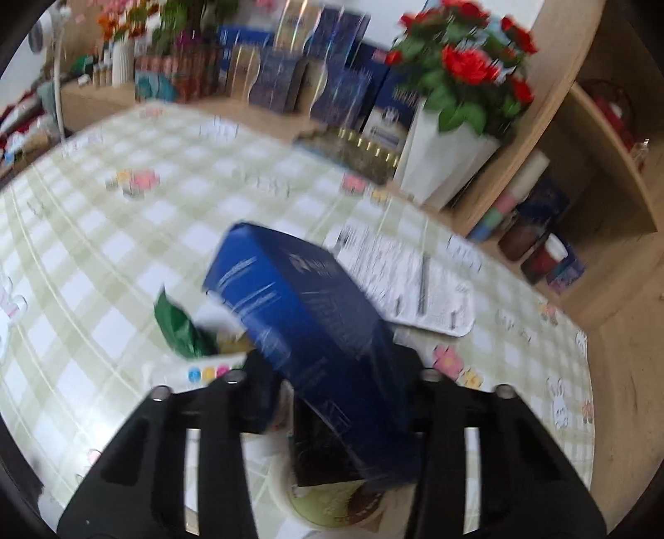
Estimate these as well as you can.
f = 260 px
Input: does the camera sit more than 4 in from the spot at x=150, y=282
Options: No | Yes
Output: Yes
Input: Give the range difference of the spot at x=368, y=69 relative to the spot at x=482, y=258.
Options: 3 in | 5 in
Output: 5 in
Input: What distance separates the spot at x=207, y=236 from the camera?
Options: 6 in | 9 in | 3 in | 5 in
Output: 9 in
Input: In this picture, how far from the camera is the spot at x=320, y=57?
Options: 36 in | 5 in | 18 in | 9 in
Output: 18 in
Input: The spot at x=434, y=189 or the spot at x=193, y=234: which one is farther away from the camera?
Options: the spot at x=193, y=234 | the spot at x=434, y=189
Output: the spot at x=434, y=189
